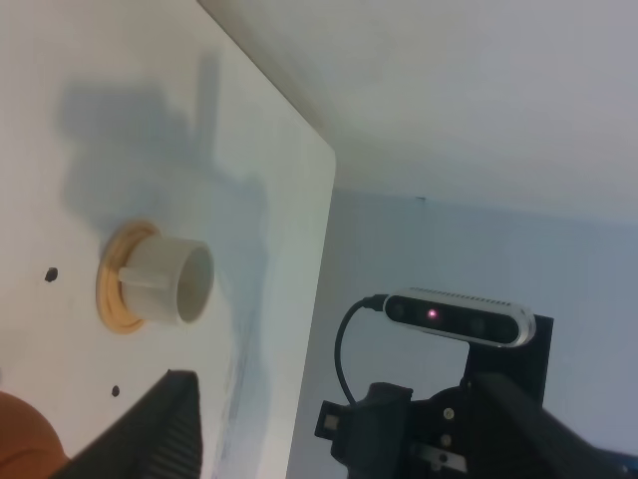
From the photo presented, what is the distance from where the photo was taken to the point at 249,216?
0.52 meters

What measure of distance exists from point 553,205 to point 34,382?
679 millimetres

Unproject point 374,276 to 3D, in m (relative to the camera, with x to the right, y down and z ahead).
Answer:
(0.085, 0.061, 0.910)

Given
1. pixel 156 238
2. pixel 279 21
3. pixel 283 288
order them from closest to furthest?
pixel 156 238, pixel 279 21, pixel 283 288

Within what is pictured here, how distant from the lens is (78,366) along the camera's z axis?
31.5cm

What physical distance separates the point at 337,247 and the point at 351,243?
0.074 ft

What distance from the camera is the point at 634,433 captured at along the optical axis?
0.79 metres

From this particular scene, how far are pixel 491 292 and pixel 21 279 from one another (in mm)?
706

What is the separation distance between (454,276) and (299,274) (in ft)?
0.97

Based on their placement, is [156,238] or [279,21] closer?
[156,238]

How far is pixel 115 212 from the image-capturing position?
0.33 m

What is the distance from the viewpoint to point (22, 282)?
0.883 ft

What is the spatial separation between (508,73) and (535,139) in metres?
0.13

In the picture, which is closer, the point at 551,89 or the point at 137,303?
the point at 137,303

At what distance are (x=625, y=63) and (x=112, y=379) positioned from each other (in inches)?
16.52

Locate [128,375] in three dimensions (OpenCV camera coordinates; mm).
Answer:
(-113, 83, 363)

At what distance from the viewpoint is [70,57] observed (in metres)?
0.28

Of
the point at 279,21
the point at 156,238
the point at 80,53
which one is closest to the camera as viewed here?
the point at 80,53

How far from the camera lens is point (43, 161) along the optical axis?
270 mm

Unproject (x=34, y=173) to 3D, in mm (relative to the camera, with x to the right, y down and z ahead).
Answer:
(-123, -27, 266)

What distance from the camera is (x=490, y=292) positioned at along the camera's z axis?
0.86 meters

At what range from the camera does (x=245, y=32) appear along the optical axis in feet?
1.67

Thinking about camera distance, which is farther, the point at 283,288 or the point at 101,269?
the point at 283,288
